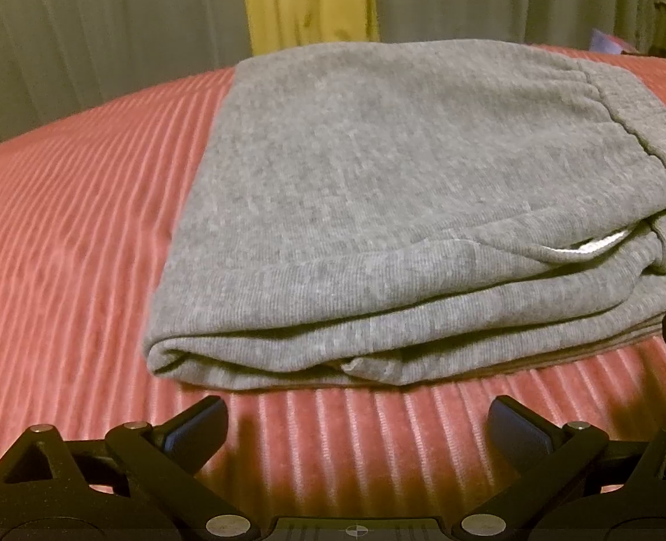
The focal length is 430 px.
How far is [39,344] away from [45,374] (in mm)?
26

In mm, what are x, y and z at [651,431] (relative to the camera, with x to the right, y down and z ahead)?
(142, 70, 143)

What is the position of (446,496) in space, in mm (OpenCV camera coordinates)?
(42, 85, 143)

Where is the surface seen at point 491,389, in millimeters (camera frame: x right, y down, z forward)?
(68, 51, 172)

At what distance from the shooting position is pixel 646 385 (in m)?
0.159

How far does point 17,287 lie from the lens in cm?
25.1

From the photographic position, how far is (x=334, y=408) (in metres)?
0.175

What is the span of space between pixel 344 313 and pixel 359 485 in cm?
6.7

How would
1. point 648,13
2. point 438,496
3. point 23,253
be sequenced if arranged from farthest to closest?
point 648,13 → point 23,253 → point 438,496

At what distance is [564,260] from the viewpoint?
6.13 inches

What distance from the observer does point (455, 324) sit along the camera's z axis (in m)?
0.157

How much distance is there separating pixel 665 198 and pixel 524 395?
12.2cm

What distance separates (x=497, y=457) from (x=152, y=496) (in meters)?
0.135

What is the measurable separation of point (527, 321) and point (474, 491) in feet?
0.235

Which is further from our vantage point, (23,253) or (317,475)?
(23,253)

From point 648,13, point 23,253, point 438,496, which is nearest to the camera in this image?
point 438,496

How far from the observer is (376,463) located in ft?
0.512

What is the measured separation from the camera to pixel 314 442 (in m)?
0.165

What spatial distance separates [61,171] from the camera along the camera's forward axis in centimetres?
35.6

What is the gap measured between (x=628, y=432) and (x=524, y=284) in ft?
0.277

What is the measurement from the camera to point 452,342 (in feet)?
0.566

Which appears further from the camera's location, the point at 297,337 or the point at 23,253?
the point at 23,253

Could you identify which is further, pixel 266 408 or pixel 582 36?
pixel 582 36
